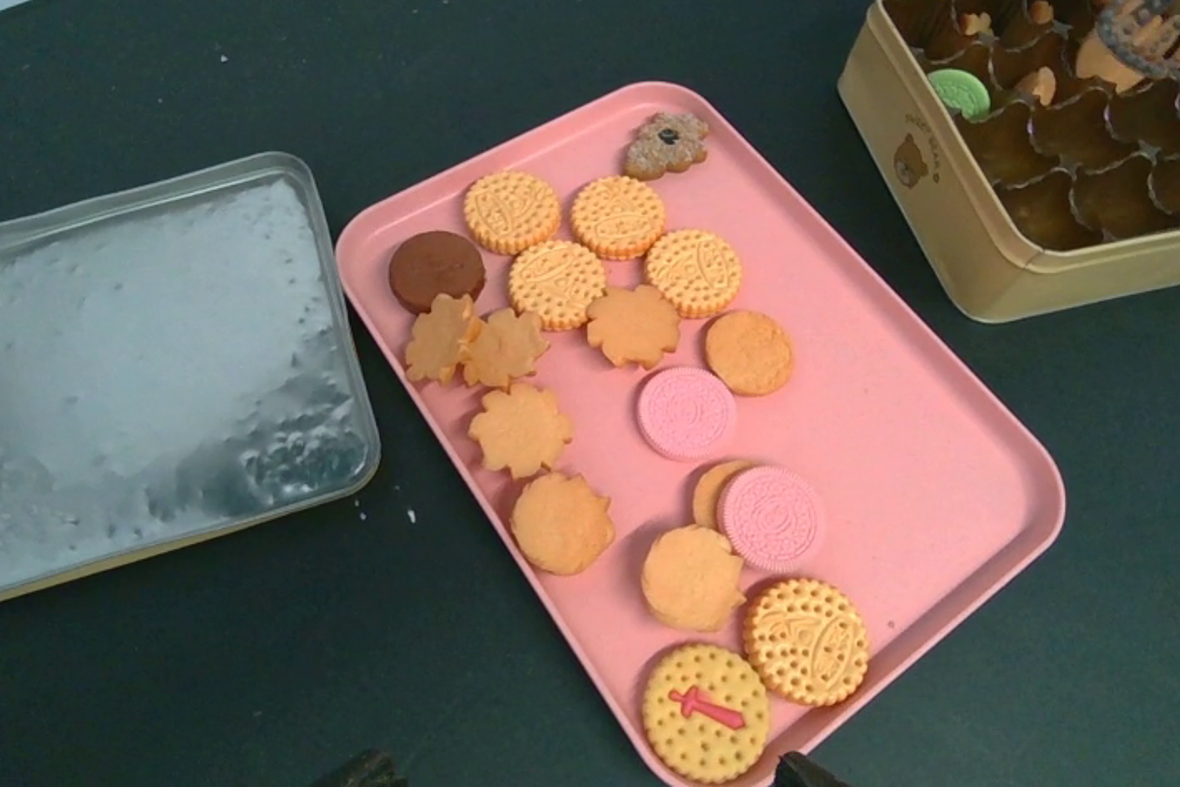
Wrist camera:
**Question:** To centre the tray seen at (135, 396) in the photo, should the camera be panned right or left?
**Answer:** left

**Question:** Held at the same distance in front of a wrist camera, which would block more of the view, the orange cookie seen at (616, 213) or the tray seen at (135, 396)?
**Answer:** the tray

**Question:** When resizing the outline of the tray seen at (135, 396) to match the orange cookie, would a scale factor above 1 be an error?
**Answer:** yes

